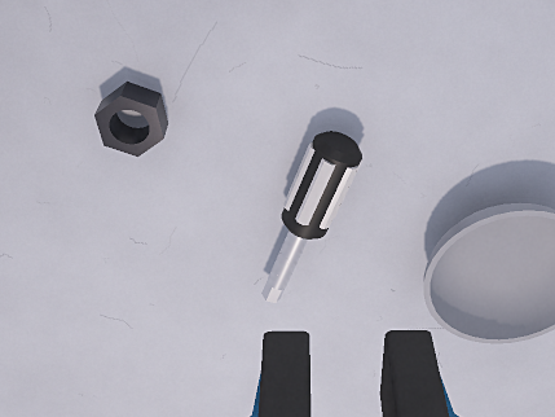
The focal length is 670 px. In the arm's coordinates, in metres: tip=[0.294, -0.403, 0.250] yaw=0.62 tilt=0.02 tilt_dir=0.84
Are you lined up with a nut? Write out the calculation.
Nut: at (124, 132)
Where the gripper would land: (313, 35)
Error right in the image ≈ -0.081 m
Error up in the image ≈ -0.041 m
Image right, in the arm's axes = (cos(yaw), sin(yaw)) = (cos(0.62), sin(0.62)) = (0.814, 0.581)
Image up, in the arm's axes = (-sin(yaw), cos(yaw)) = (-0.581, 0.814)
Move = error right * image right + error up * image up = -0.081 * (0.814, 0.581) + (-0.041) * (-0.581, 0.814) = (-0.042, -0.080) m
New position = tip + move = (0.294, -0.403) + (-0.042, -0.080) = (0.252, -0.483) m
Length of the move = sqrt((-0.042)^2 + (-0.080)^2) = 0.090 m
Lined up (within 0.02 m)? 0.090 >= 0.02, so no
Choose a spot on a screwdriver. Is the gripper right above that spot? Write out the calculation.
Screwdriver: at (313, 201)
Where the gripper would land: (313, 35)
Error right in the image ≈ 0.000 m
Error up in the image ≈ -0.066 m
Image right, in the arm's axes = (cos(yaw), sin(yaw)) = (cos(0.62), sin(0.62)) = (0.814, 0.581)
Image up, in the arm's axes = (-sin(yaw), cos(yaw)) = (-0.581, 0.814)
Move = error right * image right + error up * image up = 0.000 * (0.814, 0.581) + (-0.066) * (-0.581, 0.814) = (0.038, -0.054) m
New position = tip + move = (0.294, -0.403) + (0.038, -0.054) = (0.332, -0.457) m
Length of the move = sqrt(0.038^2 + (-0.054)^2) = 0.066 m
Lined up (within 0.02 m)? 0.066 >= 0.02, so no
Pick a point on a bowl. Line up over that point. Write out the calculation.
Bowl: at (511, 273)
Where the gripper would land: (313, 35)
Error right in the image ≈ 0.101 m
Error up in the image ≈ -0.129 m
Image right, in the arm's axes = (cos(yaw), sin(yaw)) = (cos(0.62), sin(0.62)) = (0.814, 0.581)
Image up, in the arm's axes = (-sin(yaw), cos(yaw)) = (-0.581, 0.814)
Move = error right * image right + error up * image up = 0.101 * (0.814, 0.581) + (-0.129) * (-0.581, 0.814) = (0.157, -0.046) m
New position = tip + move = (0.294, -0.403) + (0.157, -0.046) = (0.451, -0.449) m
Length of the move = sqrt(0.157^2 + (-0.046)^2) = 0.164 m
Already lined up (within 0.02 m)? 0.164 >= 0.02, so no
